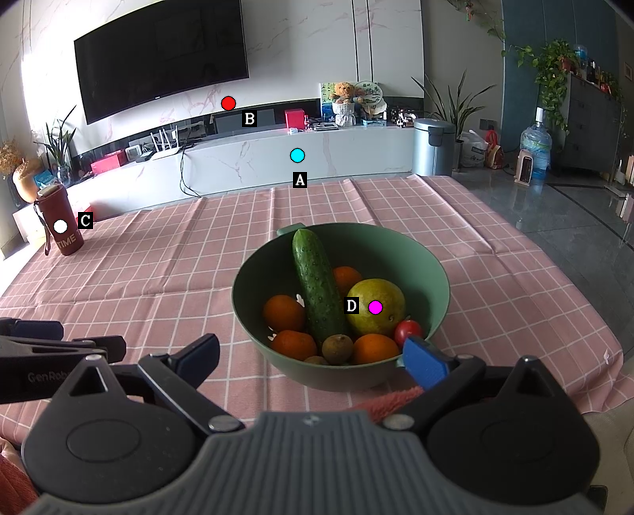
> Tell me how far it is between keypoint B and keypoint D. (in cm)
193.2 cm.
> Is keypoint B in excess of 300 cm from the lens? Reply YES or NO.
NO.
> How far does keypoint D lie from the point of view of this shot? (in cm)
26.6 cm.
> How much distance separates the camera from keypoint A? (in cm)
174.3 cm.
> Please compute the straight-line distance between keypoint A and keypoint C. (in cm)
147.0 cm.
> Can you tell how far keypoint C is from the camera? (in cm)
49.0 cm.
